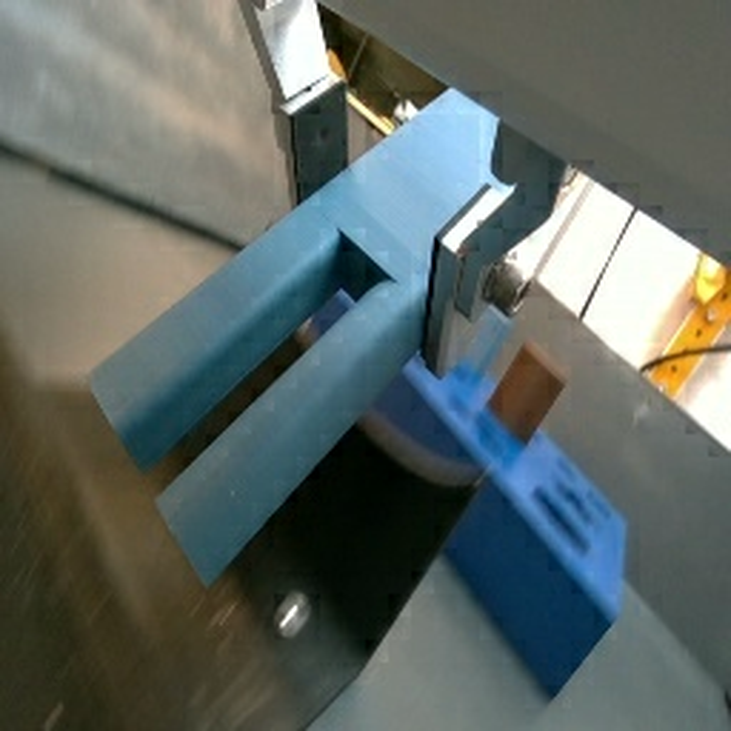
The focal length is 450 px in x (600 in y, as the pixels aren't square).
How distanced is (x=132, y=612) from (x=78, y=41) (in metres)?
0.309

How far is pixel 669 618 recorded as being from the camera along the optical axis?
45.2 centimetres

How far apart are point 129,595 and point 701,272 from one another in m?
0.633

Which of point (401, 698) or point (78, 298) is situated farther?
point (78, 298)

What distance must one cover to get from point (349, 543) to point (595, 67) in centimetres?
13.2

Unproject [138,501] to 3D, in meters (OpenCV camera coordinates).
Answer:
(-0.072, 0.034, 0.146)

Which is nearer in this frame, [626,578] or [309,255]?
[309,255]

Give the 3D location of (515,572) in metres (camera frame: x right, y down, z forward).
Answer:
(0.087, 0.085, 0.243)

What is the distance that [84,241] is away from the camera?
25.3 cm

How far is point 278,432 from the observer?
0.156 metres

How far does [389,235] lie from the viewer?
197mm

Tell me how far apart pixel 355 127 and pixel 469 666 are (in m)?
0.557

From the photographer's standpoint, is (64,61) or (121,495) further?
(64,61)

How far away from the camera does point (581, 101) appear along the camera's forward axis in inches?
3.64

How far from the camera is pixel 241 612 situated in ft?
0.468

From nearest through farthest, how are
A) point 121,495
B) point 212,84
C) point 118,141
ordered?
point 121,495
point 118,141
point 212,84

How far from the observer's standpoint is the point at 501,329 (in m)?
0.426

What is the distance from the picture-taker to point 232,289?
0.598 feet

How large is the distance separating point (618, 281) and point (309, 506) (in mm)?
569

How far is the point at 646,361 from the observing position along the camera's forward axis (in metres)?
0.555

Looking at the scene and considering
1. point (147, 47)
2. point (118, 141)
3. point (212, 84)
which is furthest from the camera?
point (212, 84)

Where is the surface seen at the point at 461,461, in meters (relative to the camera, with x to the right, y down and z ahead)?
(0.061, 0.042, 0.263)

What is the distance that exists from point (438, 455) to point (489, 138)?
5.41 inches
